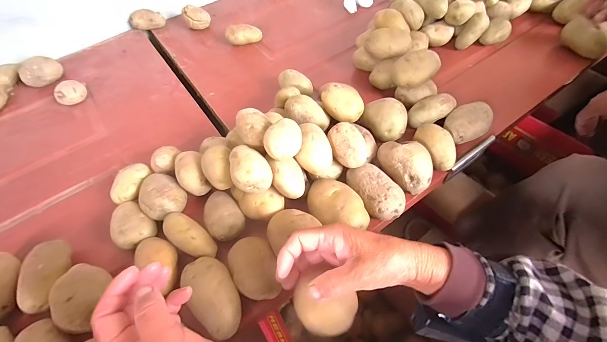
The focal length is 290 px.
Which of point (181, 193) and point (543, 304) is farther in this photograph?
point (181, 193)

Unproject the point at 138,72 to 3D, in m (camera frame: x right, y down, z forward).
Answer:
(-0.365, -0.218, 0.643)

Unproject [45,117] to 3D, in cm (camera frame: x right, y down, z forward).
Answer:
(-51.4, -10.6, 57.8)

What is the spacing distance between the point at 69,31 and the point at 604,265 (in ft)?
3.75

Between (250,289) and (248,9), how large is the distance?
2.357 ft

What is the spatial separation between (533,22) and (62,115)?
1.02 m

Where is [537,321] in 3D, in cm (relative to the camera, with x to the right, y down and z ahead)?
(19.9, 12.8, 24.7)

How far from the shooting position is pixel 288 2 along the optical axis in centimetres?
77.8

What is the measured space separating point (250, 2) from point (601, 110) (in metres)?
0.79

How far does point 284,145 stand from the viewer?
38.2 centimetres

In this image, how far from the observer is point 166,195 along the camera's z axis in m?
0.40

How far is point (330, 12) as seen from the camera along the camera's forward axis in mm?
737

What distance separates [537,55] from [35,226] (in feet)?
3.13

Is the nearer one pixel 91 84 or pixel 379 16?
pixel 379 16

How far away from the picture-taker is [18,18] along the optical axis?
2.100 feet

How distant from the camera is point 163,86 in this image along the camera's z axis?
1.981 ft

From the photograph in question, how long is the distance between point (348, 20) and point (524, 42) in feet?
1.26

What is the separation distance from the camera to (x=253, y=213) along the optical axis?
38.2 centimetres

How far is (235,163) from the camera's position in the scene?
1.168ft

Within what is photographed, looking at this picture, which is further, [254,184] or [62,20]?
[62,20]

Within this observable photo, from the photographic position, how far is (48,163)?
1.695 feet

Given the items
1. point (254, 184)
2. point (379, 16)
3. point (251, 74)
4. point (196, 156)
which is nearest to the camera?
point (254, 184)

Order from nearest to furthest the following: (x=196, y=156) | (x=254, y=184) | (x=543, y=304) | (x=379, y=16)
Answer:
(x=543, y=304) < (x=254, y=184) < (x=196, y=156) < (x=379, y=16)
